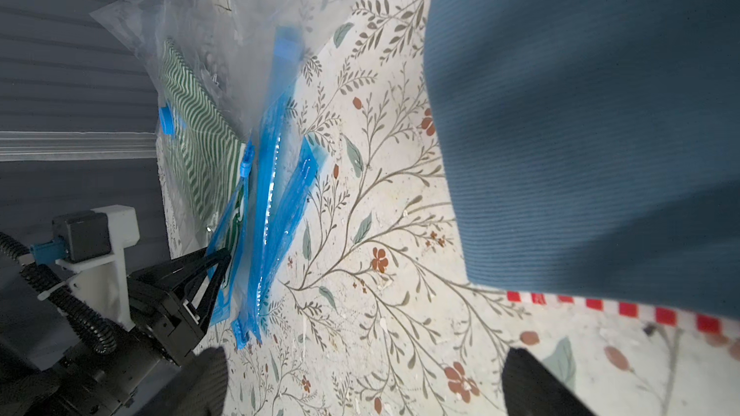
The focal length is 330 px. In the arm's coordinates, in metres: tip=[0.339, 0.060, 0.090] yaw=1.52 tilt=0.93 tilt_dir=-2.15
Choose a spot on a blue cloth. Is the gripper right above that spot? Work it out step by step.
Blue cloth: pixel (640, 36)
Where the gripper would land: (507, 296)
Error right in the image ≈ 0.048 m
Error up in the image ≈ 0.088 m
Image right, in the arm's axes = (cos(yaw), sin(yaw)) = (cos(1.52), sin(1.52)) = (0.051, 0.999)
Image up, in the arm's axes = (-sin(yaw), cos(yaw)) = (-0.999, 0.051)
Move = error right · image right + error up · image up = 0.048 · (0.051, 0.999) + 0.088 · (-0.999, 0.051) = (-0.085, 0.052) m
Goal = tip + move = (0.339, 0.060) + (-0.085, 0.052) = (0.254, 0.112) m
Length of the move = √((-0.085)² + 0.052²) = 0.100 m
Lined up (within 0.02 m)? 0.100 ≥ 0.02, so no
